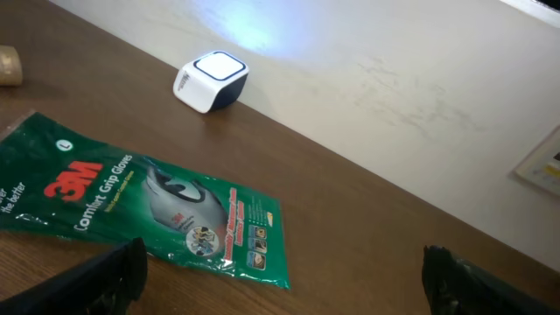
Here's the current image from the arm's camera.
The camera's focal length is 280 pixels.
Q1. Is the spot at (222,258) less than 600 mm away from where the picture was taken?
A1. yes

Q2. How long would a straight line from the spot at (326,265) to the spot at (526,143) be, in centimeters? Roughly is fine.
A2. about 50 cm

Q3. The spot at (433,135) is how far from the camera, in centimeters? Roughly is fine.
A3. about 58 cm

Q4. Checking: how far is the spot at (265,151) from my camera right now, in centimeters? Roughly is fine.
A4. about 51 cm

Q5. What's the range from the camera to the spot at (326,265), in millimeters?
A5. about 341 mm

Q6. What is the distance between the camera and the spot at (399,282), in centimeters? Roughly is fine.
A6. about 37 cm

